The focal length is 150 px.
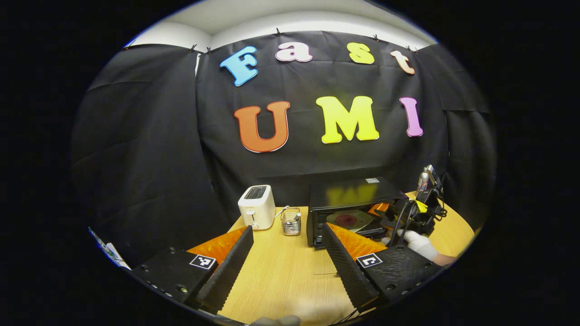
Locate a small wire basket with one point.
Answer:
(291, 220)

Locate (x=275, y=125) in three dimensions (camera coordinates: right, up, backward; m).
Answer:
(-0.071, 0.246, -0.748)

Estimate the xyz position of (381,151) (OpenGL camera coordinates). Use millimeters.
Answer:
(525, 88, -698)

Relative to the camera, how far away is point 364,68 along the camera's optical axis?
1.982ft

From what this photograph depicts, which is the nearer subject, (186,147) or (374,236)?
(374,236)

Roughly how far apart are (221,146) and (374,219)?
0.846m

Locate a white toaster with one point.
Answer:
(257,207)

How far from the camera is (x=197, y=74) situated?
0.654m

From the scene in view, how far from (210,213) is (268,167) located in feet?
1.538

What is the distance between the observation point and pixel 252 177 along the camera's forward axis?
0.782 meters

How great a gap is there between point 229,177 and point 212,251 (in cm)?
79.3

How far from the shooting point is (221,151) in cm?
75.6

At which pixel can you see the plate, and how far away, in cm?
(349,220), 48.2 cm

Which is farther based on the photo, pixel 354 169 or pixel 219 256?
pixel 354 169

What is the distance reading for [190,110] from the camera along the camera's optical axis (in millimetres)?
643

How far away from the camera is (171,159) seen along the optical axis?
1.778 feet

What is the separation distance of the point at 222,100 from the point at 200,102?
15.1cm

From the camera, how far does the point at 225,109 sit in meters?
0.731

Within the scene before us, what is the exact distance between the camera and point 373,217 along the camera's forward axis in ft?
1.497
